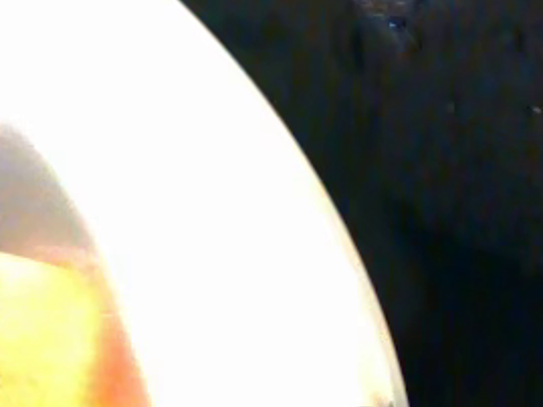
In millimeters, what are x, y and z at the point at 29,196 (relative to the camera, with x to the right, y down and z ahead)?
(-38, -1, 113)

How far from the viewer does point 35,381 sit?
0.121 m

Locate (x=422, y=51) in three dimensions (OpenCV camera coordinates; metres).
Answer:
(0.021, -0.022, 0.091)

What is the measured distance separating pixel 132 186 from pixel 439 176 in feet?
0.156

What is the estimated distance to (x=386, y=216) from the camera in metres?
0.096

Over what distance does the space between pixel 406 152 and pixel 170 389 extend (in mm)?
56

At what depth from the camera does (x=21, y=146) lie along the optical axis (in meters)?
0.112

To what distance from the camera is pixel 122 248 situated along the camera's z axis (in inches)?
4.33

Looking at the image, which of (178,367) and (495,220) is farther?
(178,367)

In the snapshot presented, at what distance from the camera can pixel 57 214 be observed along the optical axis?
0.368ft

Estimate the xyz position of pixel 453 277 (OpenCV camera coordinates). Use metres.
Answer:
(0.027, 0.011, 0.094)

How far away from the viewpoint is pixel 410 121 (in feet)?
0.304

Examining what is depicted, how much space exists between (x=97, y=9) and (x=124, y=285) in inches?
1.69

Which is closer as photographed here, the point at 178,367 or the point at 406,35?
the point at 406,35

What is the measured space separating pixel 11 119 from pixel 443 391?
0.262 ft

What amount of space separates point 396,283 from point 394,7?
40 mm

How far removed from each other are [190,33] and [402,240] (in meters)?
0.043

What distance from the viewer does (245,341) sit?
0.106 m

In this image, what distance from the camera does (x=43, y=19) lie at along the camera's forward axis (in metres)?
0.105

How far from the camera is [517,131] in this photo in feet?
0.290
